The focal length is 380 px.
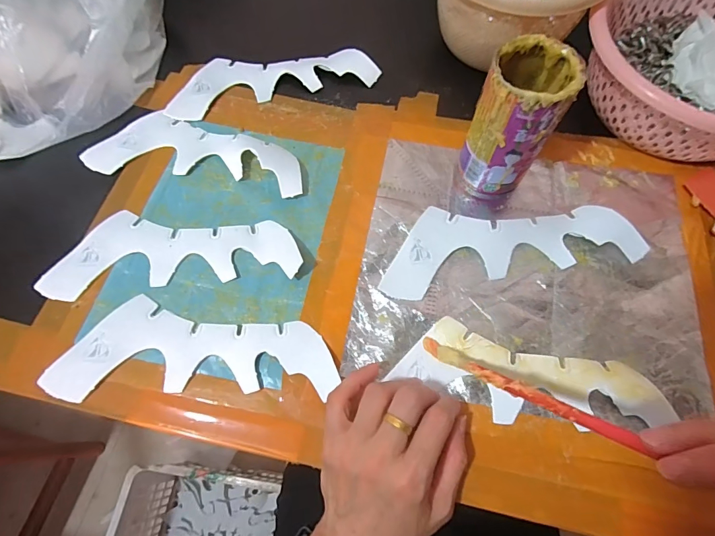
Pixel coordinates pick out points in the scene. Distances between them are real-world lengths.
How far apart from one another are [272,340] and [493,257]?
20.5 cm

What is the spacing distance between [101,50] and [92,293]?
23.8cm

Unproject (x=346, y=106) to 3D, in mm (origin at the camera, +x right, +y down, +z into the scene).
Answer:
(-11, -175, 418)

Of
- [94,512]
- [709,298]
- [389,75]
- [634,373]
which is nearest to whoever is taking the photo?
[634,373]

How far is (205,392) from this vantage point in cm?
29.6

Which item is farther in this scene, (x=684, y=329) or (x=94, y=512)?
(x=94, y=512)

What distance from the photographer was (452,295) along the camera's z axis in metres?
0.335

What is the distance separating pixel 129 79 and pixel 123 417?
0.335 m

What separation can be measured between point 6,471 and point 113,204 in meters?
1.051

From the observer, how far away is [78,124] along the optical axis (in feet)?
1.231

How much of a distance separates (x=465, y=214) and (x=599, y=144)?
169 millimetres

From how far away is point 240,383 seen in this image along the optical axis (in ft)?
0.973

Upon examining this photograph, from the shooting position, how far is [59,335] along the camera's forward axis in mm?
312

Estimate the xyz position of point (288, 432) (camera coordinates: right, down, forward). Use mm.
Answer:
(-52, 123, 288)

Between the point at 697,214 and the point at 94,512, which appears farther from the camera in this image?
the point at 94,512

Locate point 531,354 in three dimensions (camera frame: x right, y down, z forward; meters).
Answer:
(0.141, 0.070, 0.311)

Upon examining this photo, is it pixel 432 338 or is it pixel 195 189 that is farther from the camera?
pixel 195 189

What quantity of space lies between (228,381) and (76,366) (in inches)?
4.53

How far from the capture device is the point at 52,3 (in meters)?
0.382

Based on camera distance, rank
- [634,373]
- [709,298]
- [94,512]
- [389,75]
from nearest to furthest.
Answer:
[634,373]
[709,298]
[389,75]
[94,512]

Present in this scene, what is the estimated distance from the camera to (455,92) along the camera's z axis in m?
0.428

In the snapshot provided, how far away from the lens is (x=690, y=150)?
36.3cm

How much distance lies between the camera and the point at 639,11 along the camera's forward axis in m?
0.419
